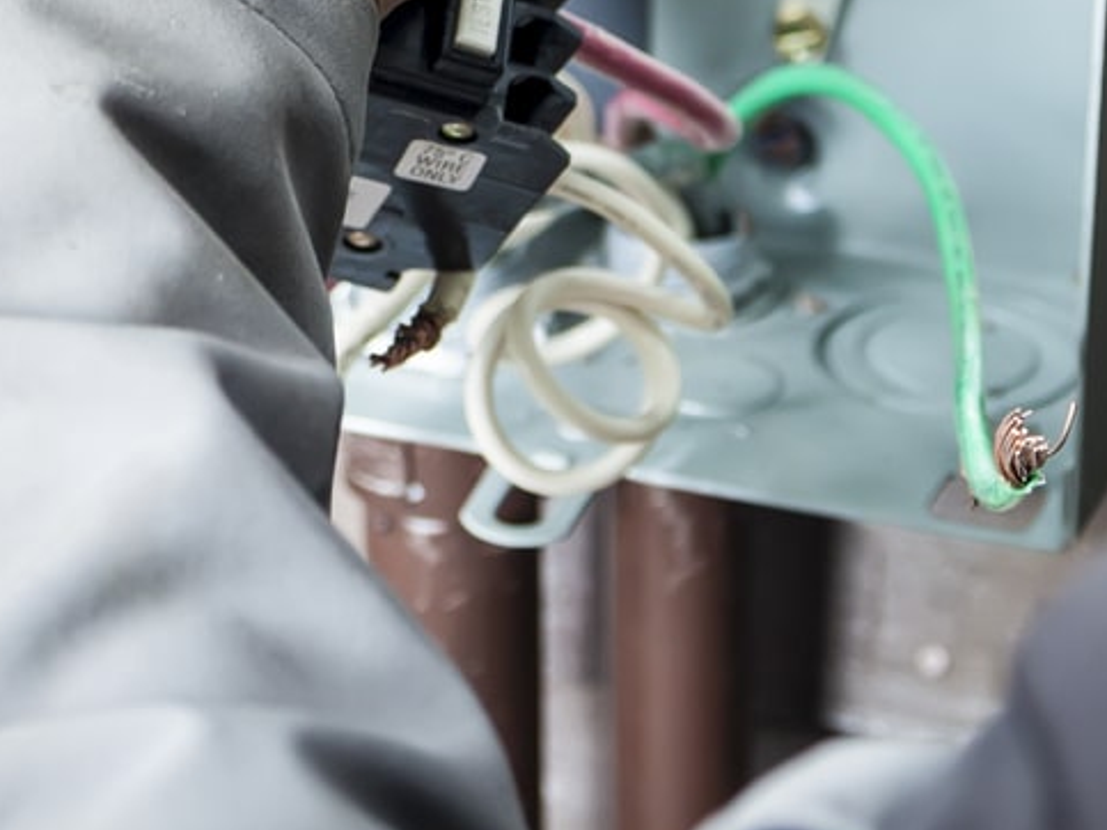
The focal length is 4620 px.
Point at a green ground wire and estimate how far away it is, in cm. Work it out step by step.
Position in the image: (945, 246)
Opposite edges: (819, 65), (1025, 498)
Apparent span = √((1025 − 819)² + (498 − 65)²) = 480 px
Actual span ≈ 9.1 cm
Distance from the camera = focal length × actual span / apparent span = 4620 × 9.1 / 480 = 87.6 cm
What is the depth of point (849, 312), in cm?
96.2
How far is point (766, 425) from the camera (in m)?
0.922
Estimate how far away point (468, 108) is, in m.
0.766
